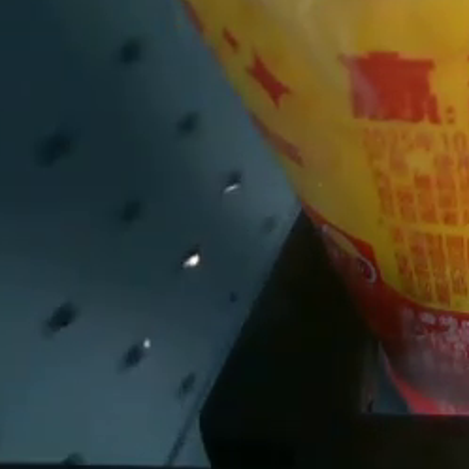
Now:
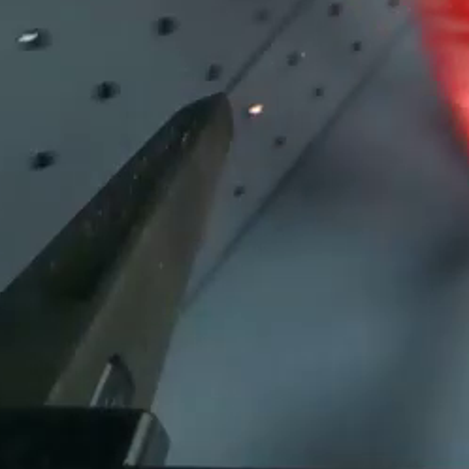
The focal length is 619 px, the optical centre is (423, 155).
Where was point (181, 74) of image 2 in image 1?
[150, 401]
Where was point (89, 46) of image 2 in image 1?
[43, 420]
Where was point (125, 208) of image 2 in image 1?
on the gripper
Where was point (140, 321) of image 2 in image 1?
on the gripper
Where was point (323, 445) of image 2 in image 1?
out of view
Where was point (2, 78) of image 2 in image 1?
out of view
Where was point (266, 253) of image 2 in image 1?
out of view
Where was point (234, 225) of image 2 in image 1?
out of view
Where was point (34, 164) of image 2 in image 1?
out of view
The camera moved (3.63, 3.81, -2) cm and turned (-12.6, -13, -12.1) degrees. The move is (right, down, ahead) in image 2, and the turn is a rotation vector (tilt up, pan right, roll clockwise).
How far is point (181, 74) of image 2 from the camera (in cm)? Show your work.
In image 1: (150, 401)
Lens distortion: small
Corrected for the turn = (150, 401) rotated by (12.6, 13, 12.1) degrees = (288, 202)
Shift in y = 202 - 74 = 128 px
Pixels from centre = 202 - 155 = 47 px
Depth = (focal length × move down - pixels from centre × move ahead) / shift = (619 × 3.81 - 47 × (-2)) / 128 = (2358.39 - (-94)) / 128 = 2452.39 / 128 = 19.2 cm
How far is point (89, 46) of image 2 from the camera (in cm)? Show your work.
In image 1: (43, 420)
Lens distortion: too large to triangulate
Depth ≈ 16.0 cm
